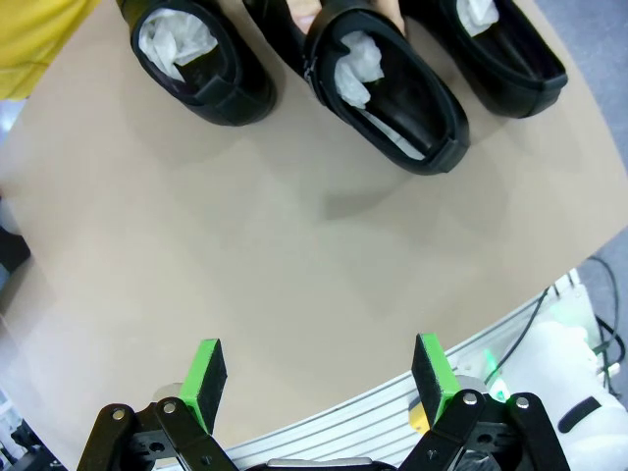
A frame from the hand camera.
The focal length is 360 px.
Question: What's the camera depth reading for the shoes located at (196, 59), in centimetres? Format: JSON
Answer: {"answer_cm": 29.6}

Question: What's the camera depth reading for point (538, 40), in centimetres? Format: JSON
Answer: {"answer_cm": 20.1}

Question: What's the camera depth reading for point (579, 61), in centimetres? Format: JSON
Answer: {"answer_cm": 94.0}

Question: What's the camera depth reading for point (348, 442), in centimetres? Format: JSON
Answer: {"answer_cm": 57.8}

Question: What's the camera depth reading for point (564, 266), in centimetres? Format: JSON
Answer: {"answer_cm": 31.9}

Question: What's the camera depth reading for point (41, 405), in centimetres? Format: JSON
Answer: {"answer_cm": 53.7}

